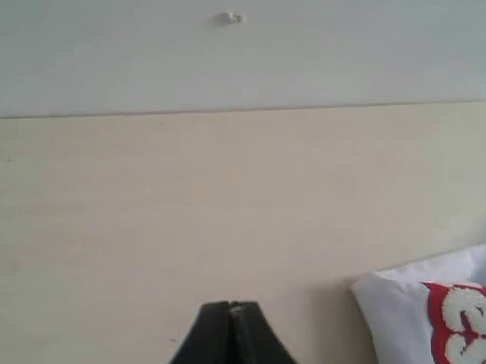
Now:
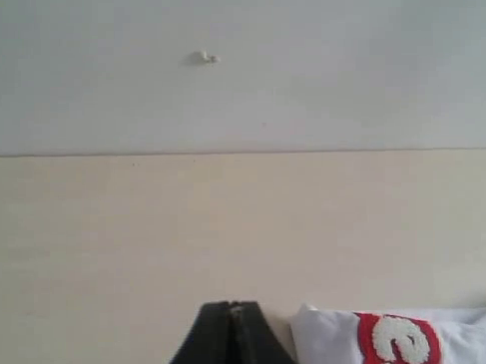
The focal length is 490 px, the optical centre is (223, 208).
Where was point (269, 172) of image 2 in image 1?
[296, 127]
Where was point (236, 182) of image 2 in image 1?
[262, 139]
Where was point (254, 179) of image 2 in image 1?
[280, 134]
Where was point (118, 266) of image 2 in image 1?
[150, 222]
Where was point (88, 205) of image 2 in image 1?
[121, 164]
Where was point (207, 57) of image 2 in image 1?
[233, 17]
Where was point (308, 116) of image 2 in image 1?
[335, 70]
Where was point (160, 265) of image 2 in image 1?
[189, 220]
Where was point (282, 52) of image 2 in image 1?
[308, 8]
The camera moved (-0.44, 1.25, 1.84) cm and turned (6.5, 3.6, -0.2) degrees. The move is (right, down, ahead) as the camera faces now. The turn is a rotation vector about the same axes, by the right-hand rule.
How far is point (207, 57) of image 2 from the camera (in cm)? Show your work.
Same point in image 1: (233, 17)
Lens distortion: small
Without the rotation = (233, 17) rotated by (-6.5, -3.6, 0.2) degrees = (203, 78)
Parallax in y = 78 - 57 = 21 px
Pixels from centre = 78 - 208 = -130 px
Depth = (focal length * move down - pixels from centre * move ahead) / parallax = (490 * 1.25 - (-130) * 1.84) / 21 = (612.5 - (-239.2)) / 21 = 851.7 / 21 = 40.6 cm
